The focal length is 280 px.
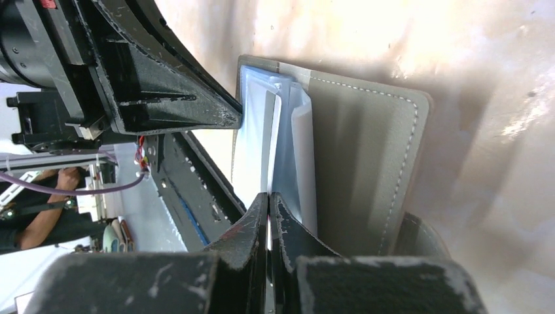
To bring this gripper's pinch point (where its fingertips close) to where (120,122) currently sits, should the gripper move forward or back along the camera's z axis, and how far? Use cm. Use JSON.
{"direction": "forward", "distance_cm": 3.7}

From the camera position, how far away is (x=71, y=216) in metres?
1.302

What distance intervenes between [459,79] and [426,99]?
0.040 ft

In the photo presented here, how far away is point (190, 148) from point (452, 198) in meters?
0.287

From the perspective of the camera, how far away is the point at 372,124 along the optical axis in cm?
12.0

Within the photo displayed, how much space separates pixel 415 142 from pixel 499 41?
0.040 m

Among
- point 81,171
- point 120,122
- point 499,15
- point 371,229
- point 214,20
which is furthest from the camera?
point 81,171

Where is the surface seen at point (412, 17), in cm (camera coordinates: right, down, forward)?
(5.2, -5.5, 10.8)

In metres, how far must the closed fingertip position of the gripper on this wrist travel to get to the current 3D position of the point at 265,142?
0.032

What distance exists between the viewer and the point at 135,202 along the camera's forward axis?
613mm

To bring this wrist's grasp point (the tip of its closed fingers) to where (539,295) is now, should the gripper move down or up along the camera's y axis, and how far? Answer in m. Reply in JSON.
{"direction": "down", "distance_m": 0.023}

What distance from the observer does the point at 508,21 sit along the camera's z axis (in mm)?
86

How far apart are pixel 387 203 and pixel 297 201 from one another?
0.144 feet

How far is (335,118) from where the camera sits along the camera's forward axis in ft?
0.449

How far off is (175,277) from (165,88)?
0.174 m

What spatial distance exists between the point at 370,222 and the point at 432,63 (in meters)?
0.070

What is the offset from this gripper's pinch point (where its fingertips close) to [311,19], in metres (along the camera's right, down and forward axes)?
(0.022, -0.094, 0.000)

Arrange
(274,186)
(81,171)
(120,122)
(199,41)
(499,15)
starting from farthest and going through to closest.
1. (81,171)
2. (199,41)
3. (120,122)
4. (274,186)
5. (499,15)

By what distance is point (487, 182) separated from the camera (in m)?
0.096

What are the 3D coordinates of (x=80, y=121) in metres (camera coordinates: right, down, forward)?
(-0.122, -0.023, 0.174)

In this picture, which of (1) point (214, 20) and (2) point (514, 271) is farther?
(1) point (214, 20)

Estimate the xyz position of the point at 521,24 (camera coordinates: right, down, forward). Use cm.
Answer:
(7.3, -4.0, 8.4)

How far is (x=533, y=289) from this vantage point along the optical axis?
90mm

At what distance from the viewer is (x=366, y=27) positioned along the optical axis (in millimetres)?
125

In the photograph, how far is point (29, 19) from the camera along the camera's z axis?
14.3 centimetres

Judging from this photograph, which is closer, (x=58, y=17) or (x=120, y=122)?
(x=58, y=17)

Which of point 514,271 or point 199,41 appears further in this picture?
point 199,41
